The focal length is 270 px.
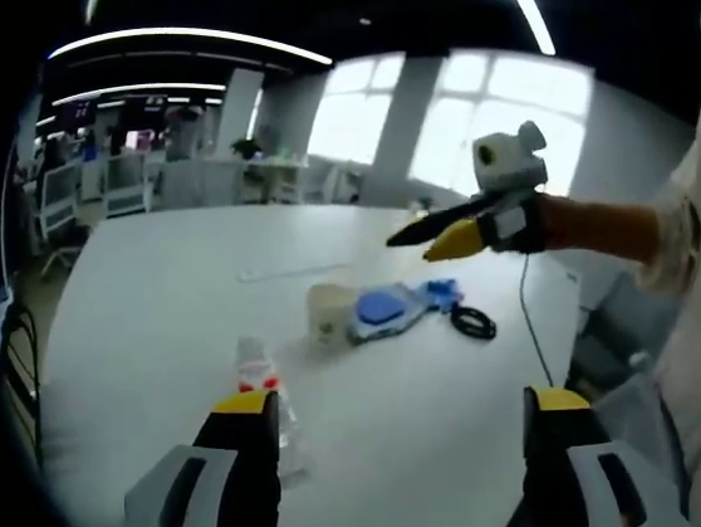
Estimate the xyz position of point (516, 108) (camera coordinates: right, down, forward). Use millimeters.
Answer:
(1547, -1574, 1924)

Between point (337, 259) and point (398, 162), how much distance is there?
2.715 metres

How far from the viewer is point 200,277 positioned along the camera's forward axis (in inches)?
19.24

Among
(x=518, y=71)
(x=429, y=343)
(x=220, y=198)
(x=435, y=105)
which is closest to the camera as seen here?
(x=429, y=343)

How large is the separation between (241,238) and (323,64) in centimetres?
483.2

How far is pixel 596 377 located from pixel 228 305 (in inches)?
63.83

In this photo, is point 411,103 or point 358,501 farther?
point 411,103

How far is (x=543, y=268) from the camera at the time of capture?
1.174 m

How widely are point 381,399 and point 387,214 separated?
1.167m

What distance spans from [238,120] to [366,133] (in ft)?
10.407

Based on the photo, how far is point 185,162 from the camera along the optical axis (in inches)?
41.88

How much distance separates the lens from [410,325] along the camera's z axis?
486 millimetres

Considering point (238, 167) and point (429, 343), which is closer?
point (429, 343)

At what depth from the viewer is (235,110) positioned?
4541mm

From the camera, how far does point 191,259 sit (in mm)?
546

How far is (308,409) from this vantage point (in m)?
0.280

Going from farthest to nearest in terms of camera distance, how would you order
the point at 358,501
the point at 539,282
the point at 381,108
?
the point at 381,108 > the point at 539,282 > the point at 358,501

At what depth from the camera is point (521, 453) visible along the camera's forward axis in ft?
0.747

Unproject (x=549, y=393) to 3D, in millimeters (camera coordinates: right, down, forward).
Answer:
(82, 55, 80)

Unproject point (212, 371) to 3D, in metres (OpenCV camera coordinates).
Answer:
(-0.186, 0.135, 0.296)

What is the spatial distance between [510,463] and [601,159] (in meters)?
2.540

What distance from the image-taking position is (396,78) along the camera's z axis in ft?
9.622
